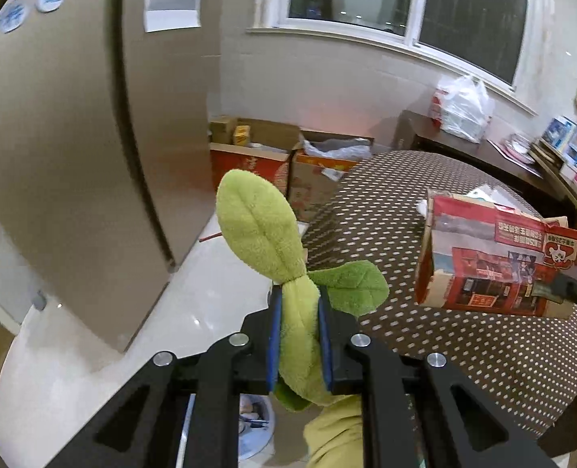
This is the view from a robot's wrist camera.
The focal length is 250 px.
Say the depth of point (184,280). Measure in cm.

Somewhere near 97.6 centimetres.

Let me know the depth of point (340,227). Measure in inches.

It's 10.6 inches away.

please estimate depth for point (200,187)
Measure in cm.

Its depth is about 105.9 centimetres.

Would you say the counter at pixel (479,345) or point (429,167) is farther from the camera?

Point (429,167) lies farther out.

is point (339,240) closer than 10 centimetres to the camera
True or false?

false

